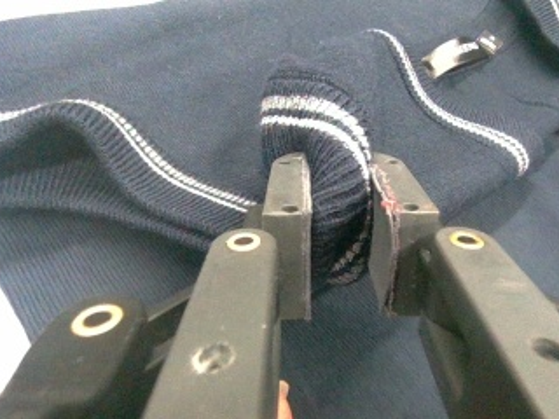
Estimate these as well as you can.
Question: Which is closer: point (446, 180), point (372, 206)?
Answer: point (372, 206)

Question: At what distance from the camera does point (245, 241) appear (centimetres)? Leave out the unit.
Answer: 8.0

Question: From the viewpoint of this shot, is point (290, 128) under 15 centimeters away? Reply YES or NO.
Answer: YES

